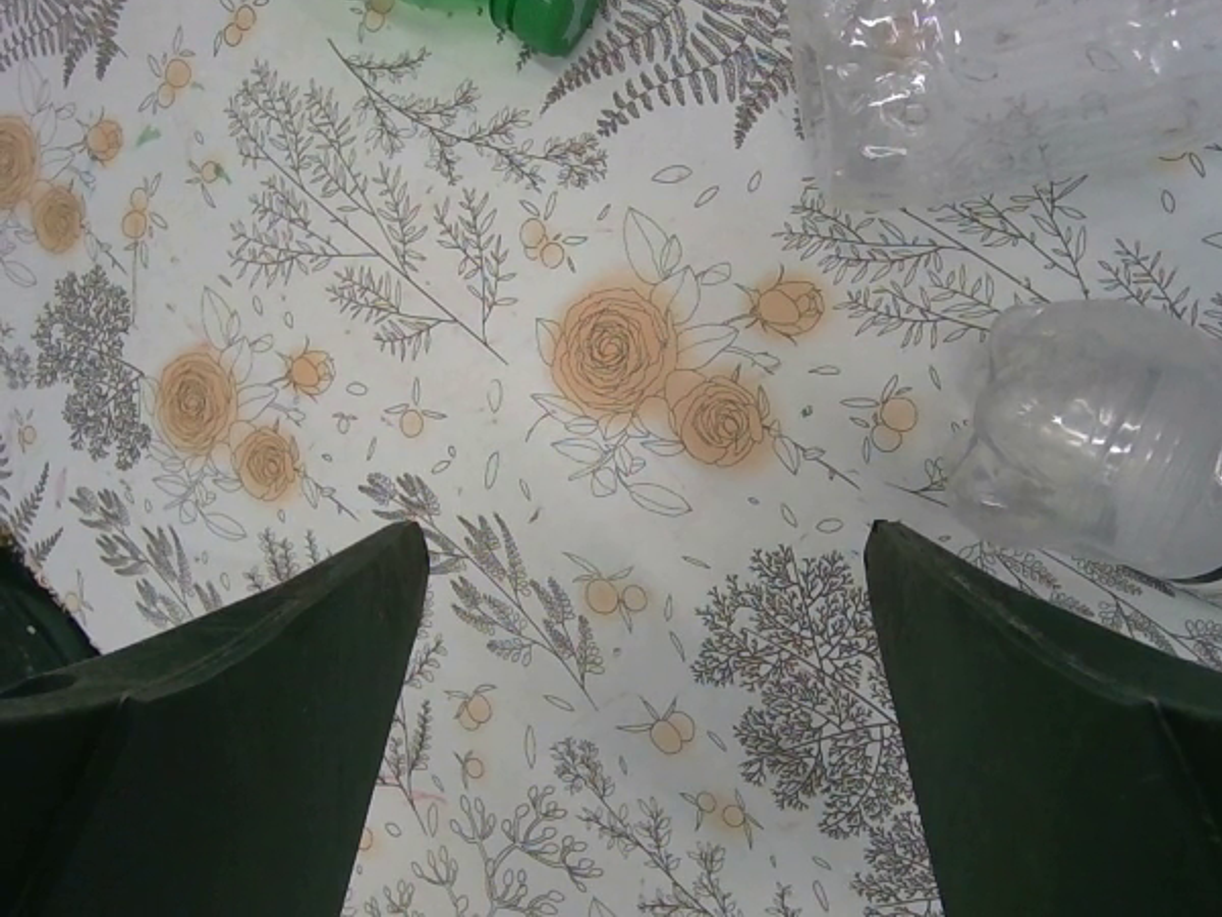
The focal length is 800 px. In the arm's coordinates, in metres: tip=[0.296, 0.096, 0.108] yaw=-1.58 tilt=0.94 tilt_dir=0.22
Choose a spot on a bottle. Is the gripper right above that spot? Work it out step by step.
Bottle: pixel (1133, 439)
Going straight down, the gripper lands at: (742, 510)
Gap right in the picture ≈ 0.090 m
Gap up in the picture ≈ 0.019 m
Picture right, in the arm's axes = (cos(yaw), sin(yaw)) = (cos(-1.58), sin(-1.58)) = (-0.009, -1.000)
Picture up, in the arm's axes = (-sin(yaw), cos(yaw)) = (1.000, -0.009)
Move = gap right × picture right + gap up × picture up = 0.090 × (-0.009, -1.000) + 0.019 × (1.000, -0.009) = (0.018, -0.090) m
Target = tip + move = (0.296, 0.096) + (0.018, -0.090) = (0.314, 0.006) m
Length of the move = √(0.018² + (-0.090)²) = 0.092 m
Lined up (within 0.02 m)? 0.092 ≥ 0.02, so no
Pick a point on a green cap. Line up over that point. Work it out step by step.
Green cap: pixel (550, 1)
Going straight down, the gripper lands at: (742, 510)
Gap right in the picture ≈ -0.049 m
Gap up in the picture ≈ 0.147 m
Picture right, in the arm's axes = (cos(yaw), sin(yaw)) = (cos(-1.58), sin(-1.58)) = (-0.009, -1.000)
Picture up, in the arm's axes = (-sin(yaw), cos(yaw)) = (1.000, -0.009)
Move = gap right × picture right + gap up × picture up = -0.049 × (-0.009, -1.000) + 0.147 × (1.000, -0.009) = (0.147, 0.048) m
Target = tip + move = (0.296, 0.096) + (0.147, 0.048) = (0.443, 0.144) m
Length of the move = √(0.147² + 0.048²) = 0.155 m
Already lined up (within 0.02 m)? 0.155 ≥ 0.02, so no
